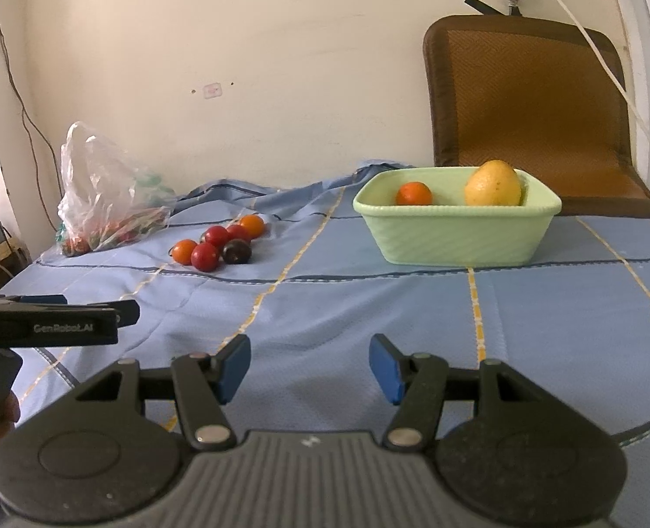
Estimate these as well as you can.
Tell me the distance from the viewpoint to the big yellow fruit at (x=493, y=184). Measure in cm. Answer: 27.4
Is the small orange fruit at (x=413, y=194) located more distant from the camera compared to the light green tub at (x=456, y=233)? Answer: yes
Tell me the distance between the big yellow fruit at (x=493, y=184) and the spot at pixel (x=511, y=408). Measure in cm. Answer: 26.7
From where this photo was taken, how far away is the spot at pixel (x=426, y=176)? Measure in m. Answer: 0.355
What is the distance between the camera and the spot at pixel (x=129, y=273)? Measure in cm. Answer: 33.4
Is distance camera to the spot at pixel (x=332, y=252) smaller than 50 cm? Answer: yes
